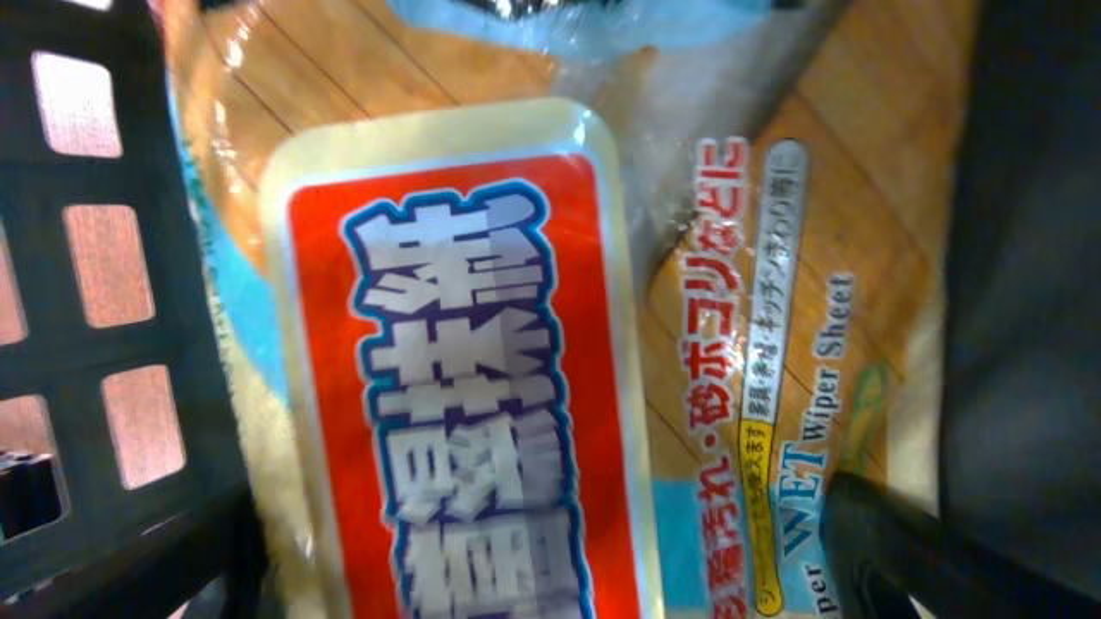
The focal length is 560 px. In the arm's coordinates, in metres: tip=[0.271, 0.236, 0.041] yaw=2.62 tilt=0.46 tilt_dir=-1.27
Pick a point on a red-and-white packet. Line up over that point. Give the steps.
Red-and-white packet: at (458, 361)
Spot straight below the gripper: (547, 508)
Offset right in the image ≈ -0.009 m
Offset up in the image ≈ 0.028 m
Image right, in the arm's axes = (cos(yaw), sin(yaw)) = (cos(2.62), sin(2.62)) = (-0.867, 0.498)
Image up, in the arm's axes = (-sin(yaw), cos(yaw)) = (-0.498, -0.867)
Move = offset right × image right + offset up × image up = -0.009 × (-0.867, 0.498) + 0.028 × (-0.498, -0.867) = (-0.006, -0.029) m
Target = tip + move = (0.271, 0.236) + (-0.006, -0.029) = (0.265, 0.207) m
Distance to move = √((-0.006)² + (-0.029)²) = 0.030 m
Lined up already (within 0.02 m)? 0.030 ≥ 0.02, so no
